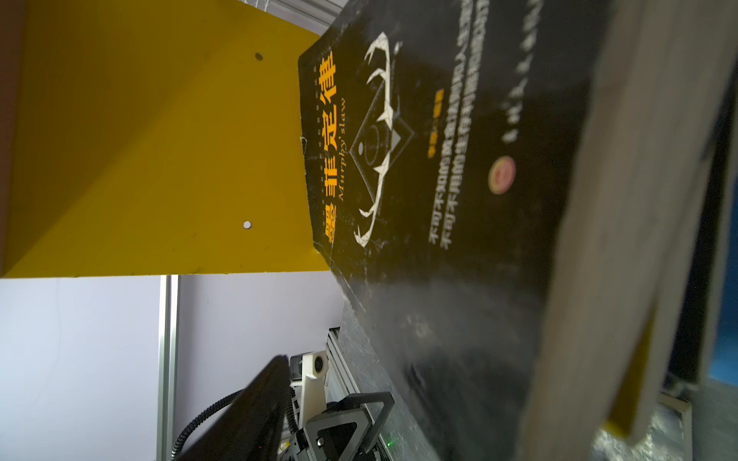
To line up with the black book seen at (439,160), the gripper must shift right.
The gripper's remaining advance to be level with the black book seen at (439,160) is 0.02 m.
